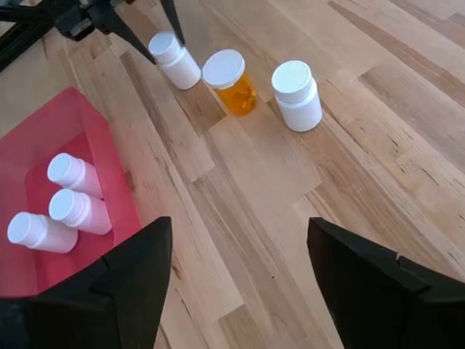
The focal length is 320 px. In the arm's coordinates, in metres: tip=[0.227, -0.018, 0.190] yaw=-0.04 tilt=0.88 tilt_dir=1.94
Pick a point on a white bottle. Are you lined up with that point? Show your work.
White bottle: at (175, 61)
Spot straight below the gripper: (328, 282)
Error right in the image ≈ -0.133 m
Error up in the image ≈ 0.255 m
Image right, in the arm's axes = (cos(yaw), sin(yaw)) = (cos(-0.04), sin(-0.04)) = (0.999, -0.040)
Image up, in the arm's axes = (-sin(yaw), cos(yaw)) = (0.040, 0.999)
Move = error right × image right + error up × image up = -0.133 × (0.999, -0.040) + 0.255 × (0.040, 0.999) = (-0.123, 0.260) m
Target = tip + move = (0.227, -0.018) + (-0.123, 0.260) = (0.104, 0.242) m
Length of the move = √((-0.123)² + 0.260²) = 0.288 m
Lined up (within 0.02 m)? 0.288 ≥ 0.02, so no
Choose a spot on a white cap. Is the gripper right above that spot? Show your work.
White cap: at (225, 66)
Spot straight below the gripper: (328, 282)
Error right in the image ≈ -0.062 m
Error up in the image ≈ 0.208 m
Image right, in the arm's axes = (cos(yaw), sin(yaw)) = (cos(-0.04), sin(-0.04)) = (0.999, -0.040)
Image up, in the arm's axes = (-sin(yaw), cos(yaw)) = (0.040, 0.999)
Move = error right × image right + error up × image up = -0.062 × (0.999, -0.040) + 0.208 × (0.040, 0.999) = (-0.054, 0.210) m
Target = tip + move = (0.227, -0.018) + (-0.054, 0.210) = (0.173, 0.192) m
Length of the move = √((-0.054)² + 0.210²) = 0.217 m
Lined up (within 0.02 m)? 0.217 ≥ 0.02, so no
